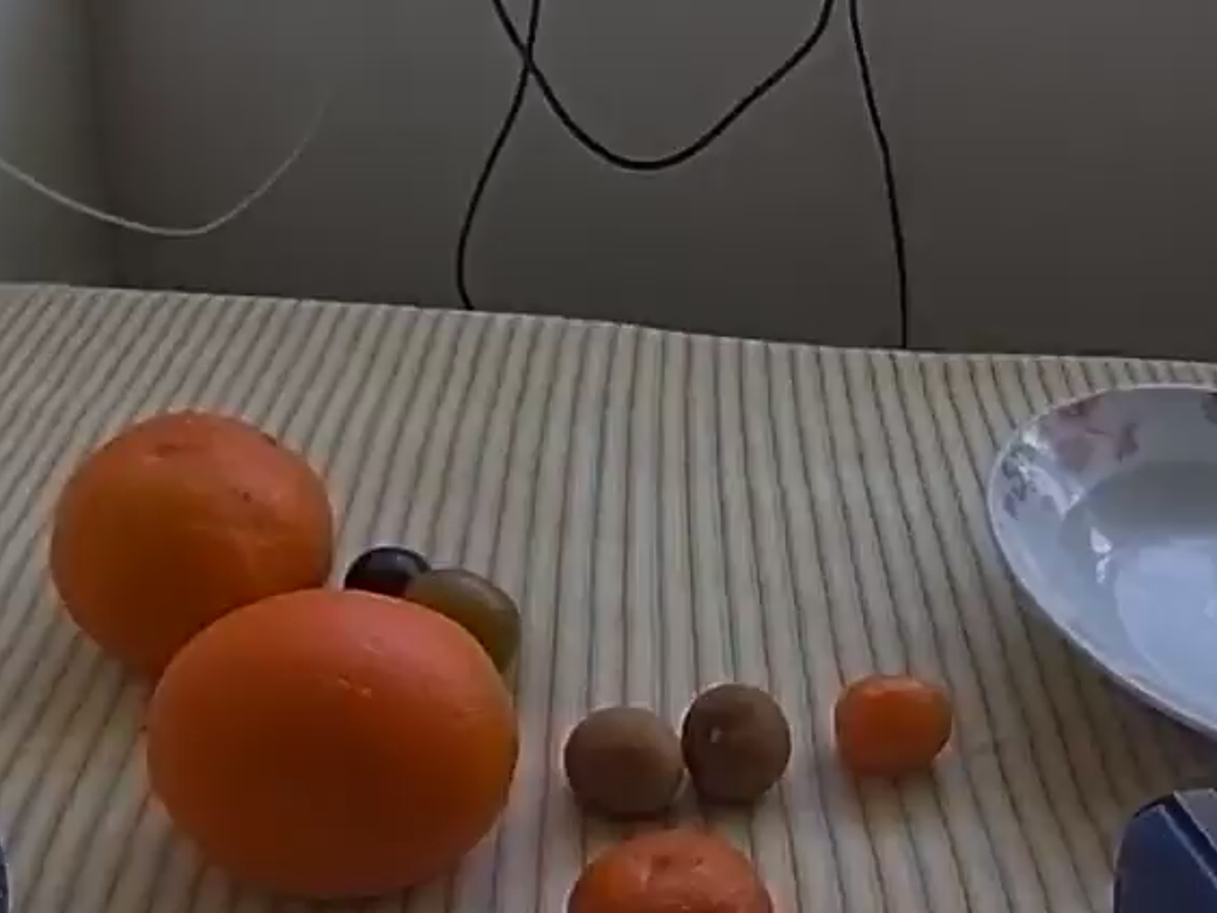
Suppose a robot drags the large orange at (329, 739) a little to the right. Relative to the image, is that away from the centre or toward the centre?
Toward the centre.
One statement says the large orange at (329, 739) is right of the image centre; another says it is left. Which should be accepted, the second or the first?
The second.
